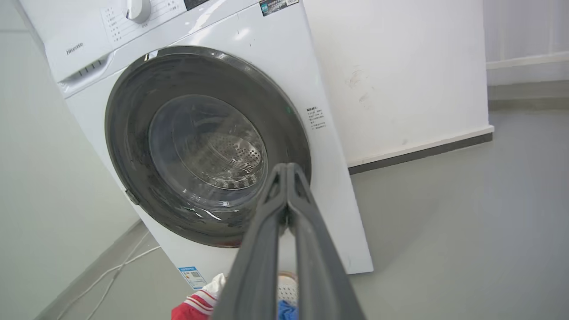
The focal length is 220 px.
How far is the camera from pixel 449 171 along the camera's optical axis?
900mm

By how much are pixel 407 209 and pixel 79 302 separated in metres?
1.50

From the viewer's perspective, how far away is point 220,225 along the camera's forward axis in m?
0.57

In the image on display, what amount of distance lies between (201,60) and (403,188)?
890 mm

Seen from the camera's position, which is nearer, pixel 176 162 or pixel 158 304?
pixel 176 162

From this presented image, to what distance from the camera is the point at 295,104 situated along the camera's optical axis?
0.44m

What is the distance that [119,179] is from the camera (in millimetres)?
586

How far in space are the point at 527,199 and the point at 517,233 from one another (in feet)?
0.52

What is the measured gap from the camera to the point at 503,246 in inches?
22.12

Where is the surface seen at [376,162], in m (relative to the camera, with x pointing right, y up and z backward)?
(0.473, -0.021, -1.094)

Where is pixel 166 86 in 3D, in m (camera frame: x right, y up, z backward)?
(-0.233, 0.146, -0.445)

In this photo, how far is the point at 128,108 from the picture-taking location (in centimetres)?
47.2

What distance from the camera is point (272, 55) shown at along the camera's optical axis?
40.7 centimetres

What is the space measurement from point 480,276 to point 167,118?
85.7cm

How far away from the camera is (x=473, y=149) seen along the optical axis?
96.3 cm

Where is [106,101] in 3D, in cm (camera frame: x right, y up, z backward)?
(-40.7, 13.5, -50.5)

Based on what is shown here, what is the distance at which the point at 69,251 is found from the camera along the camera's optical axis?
1.01 m

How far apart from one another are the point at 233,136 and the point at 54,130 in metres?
1.14

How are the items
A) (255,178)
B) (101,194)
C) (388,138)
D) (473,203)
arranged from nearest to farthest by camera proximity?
(255,178)
(473,203)
(388,138)
(101,194)

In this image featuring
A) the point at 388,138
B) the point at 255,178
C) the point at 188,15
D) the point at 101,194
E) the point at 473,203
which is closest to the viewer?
the point at 188,15

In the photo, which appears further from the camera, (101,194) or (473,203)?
(101,194)

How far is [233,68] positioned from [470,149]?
3.651 feet
